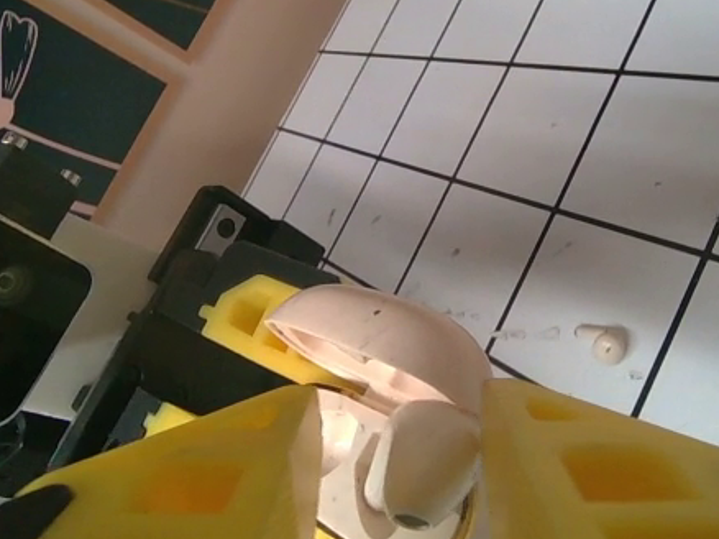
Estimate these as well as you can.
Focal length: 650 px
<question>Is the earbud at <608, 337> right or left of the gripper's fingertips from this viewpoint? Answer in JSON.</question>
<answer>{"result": "right"}</answer>
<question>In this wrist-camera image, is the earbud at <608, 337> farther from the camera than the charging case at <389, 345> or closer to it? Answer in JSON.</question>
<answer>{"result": "farther"}</answer>
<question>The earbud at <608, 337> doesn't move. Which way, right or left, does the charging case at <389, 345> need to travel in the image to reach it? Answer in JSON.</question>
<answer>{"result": "right"}</answer>
